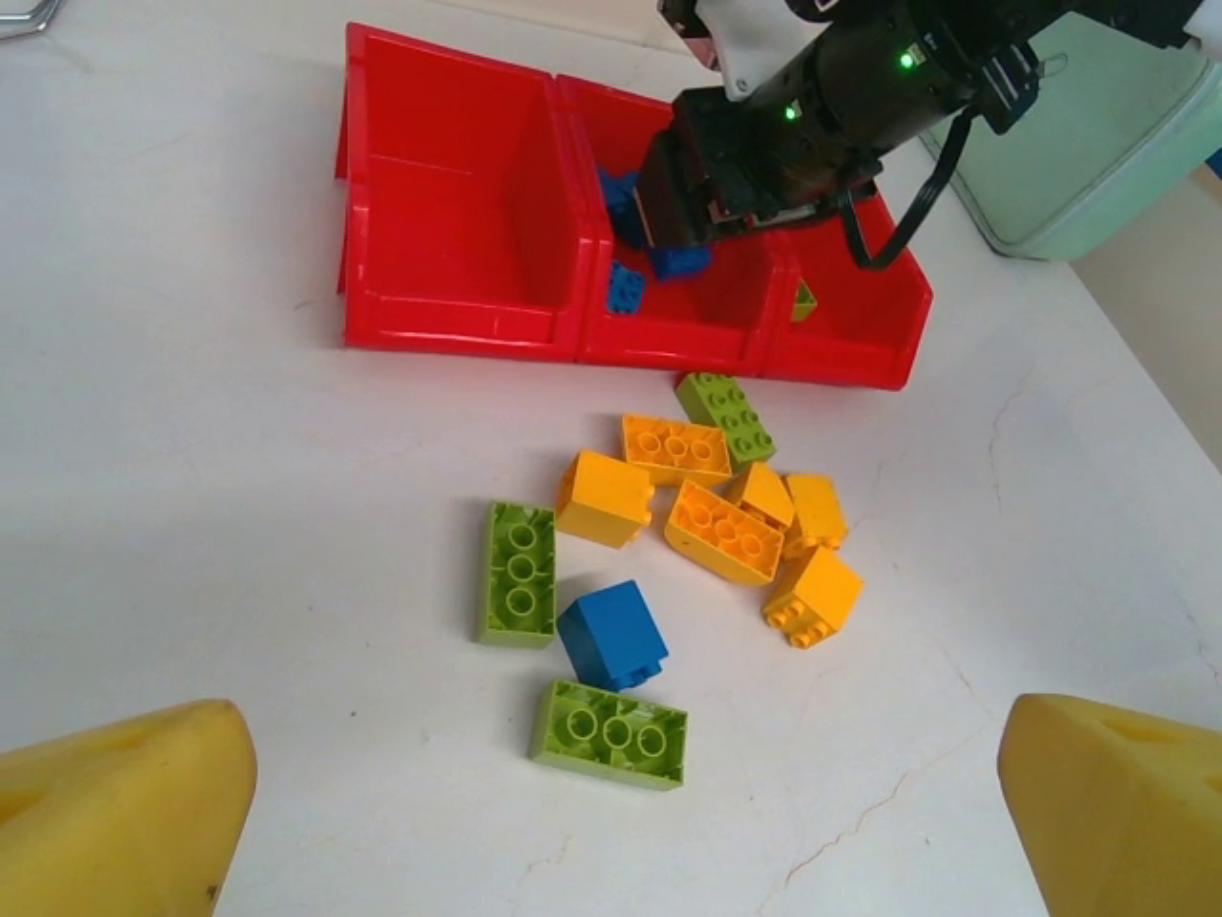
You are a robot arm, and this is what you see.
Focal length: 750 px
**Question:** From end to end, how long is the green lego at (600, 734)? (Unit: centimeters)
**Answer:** 6.5

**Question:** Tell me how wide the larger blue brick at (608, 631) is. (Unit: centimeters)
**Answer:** 4.1

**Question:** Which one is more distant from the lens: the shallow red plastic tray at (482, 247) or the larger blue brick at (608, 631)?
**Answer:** shallow red plastic tray

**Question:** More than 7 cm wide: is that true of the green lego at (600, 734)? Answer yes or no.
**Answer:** No.

